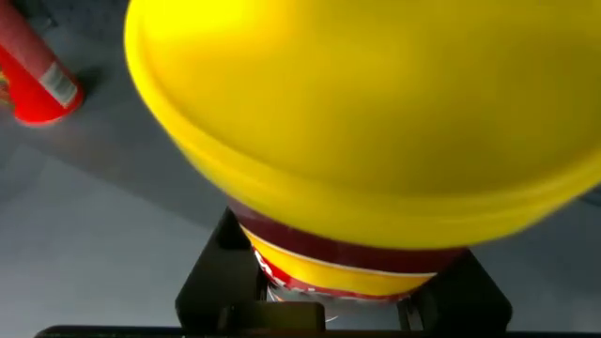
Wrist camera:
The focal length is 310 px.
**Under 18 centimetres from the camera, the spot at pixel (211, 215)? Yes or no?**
No

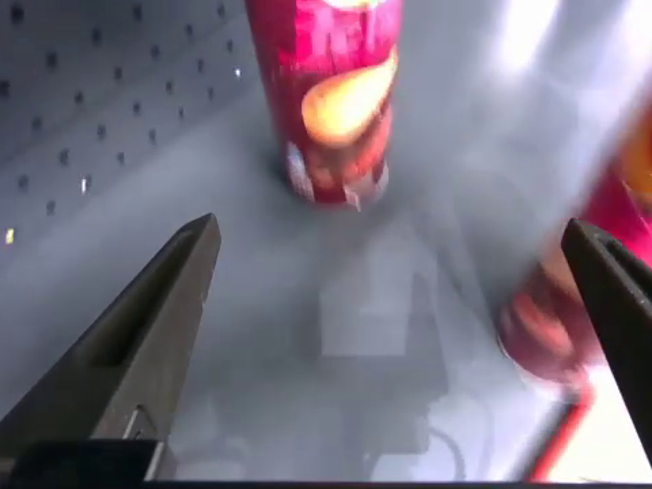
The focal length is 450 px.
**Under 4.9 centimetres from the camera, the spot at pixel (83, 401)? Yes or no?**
No

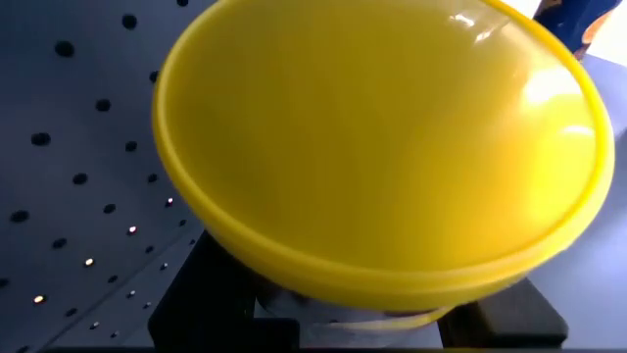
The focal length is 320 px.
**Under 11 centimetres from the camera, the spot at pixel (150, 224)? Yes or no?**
No

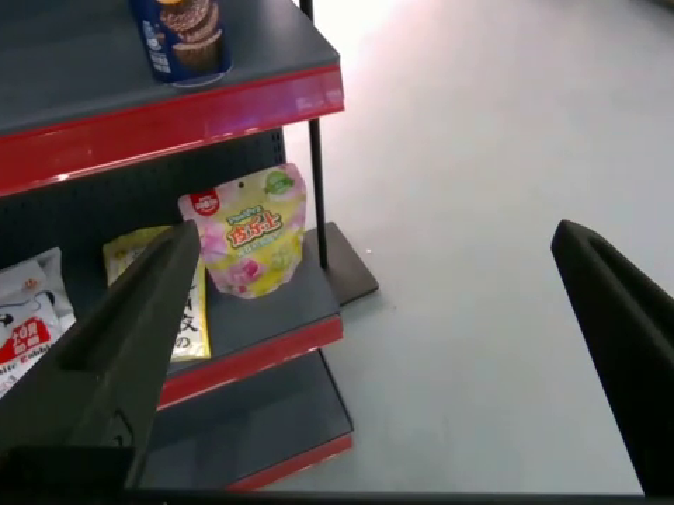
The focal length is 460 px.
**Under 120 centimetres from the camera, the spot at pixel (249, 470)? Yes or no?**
Yes

